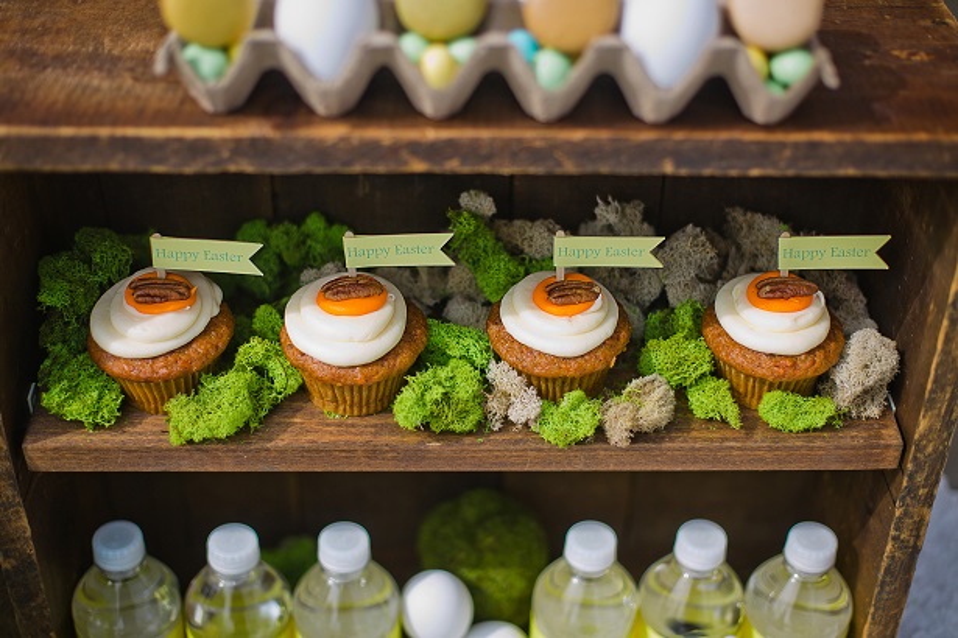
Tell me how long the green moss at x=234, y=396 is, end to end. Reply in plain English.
Around 2.8 inches long.
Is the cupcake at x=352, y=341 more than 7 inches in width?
No
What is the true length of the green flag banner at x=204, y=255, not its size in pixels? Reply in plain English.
Probably 2.2 inches.
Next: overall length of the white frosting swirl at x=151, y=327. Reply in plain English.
Around 2.6 inches, longest side.
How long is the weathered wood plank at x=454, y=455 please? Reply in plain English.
Looks like 17.8 inches.
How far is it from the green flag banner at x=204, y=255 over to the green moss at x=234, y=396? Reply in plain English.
Around 2.9 inches, point to point.
